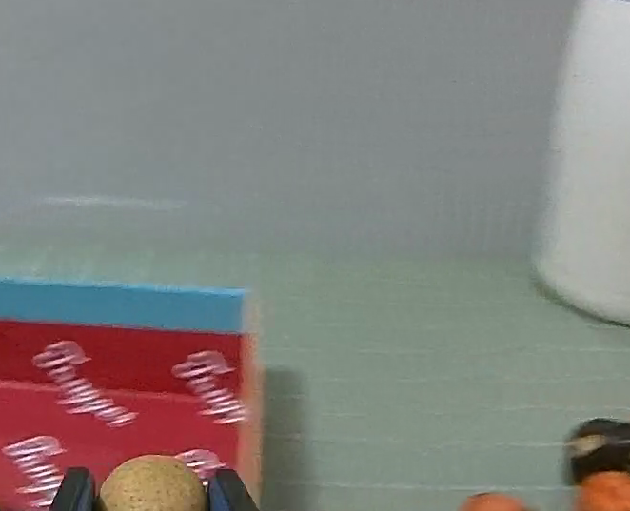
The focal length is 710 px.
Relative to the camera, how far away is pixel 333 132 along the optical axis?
1.749 ft

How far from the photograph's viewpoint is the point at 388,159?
539mm

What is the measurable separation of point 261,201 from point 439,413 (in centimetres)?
26.0

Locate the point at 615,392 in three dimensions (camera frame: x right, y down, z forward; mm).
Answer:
(172, 71, 370)

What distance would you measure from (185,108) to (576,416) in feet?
1.150

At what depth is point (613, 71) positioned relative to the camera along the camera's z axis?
1.346ft

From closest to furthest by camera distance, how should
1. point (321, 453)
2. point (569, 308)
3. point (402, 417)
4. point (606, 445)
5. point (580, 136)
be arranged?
point (606, 445), point (321, 453), point (402, 417), point (580, 136), point (569, 308)

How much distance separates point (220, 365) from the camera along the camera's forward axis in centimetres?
32.3

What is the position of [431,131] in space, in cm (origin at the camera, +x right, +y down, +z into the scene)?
(9.1, -9.3, 53.3)

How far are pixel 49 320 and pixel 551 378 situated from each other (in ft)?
0.883

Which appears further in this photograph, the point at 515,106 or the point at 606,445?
the point at 515,106

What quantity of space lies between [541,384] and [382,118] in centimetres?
24.2

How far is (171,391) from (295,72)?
28.2cm

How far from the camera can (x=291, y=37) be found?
1.675 ft

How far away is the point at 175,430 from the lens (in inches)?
11.94

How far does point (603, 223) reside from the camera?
0.436 meters

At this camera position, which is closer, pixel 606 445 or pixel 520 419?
pixel 606 445

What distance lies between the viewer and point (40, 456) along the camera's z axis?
27.3cm

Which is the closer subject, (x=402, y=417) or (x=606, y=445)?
(x=606, y=445)

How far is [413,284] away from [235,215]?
153 millimetres

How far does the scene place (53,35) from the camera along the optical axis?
0.505 meters

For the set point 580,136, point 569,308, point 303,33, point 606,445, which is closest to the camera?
point 606,445

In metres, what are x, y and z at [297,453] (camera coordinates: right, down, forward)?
(-0.006, 0.085, 0.300)
